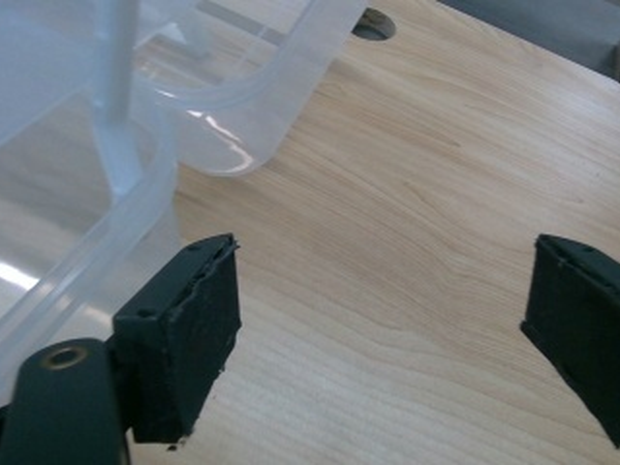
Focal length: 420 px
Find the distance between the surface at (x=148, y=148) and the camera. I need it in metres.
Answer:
0.266 metres
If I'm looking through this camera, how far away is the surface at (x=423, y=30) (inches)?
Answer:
14.4 inches
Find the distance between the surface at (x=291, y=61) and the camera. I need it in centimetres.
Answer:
32.2 centimetres
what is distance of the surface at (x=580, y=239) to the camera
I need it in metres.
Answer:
0.267 metres
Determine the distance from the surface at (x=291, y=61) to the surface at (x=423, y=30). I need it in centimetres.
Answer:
13.2 centimetres
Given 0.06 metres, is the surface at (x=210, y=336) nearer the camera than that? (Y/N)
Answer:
N
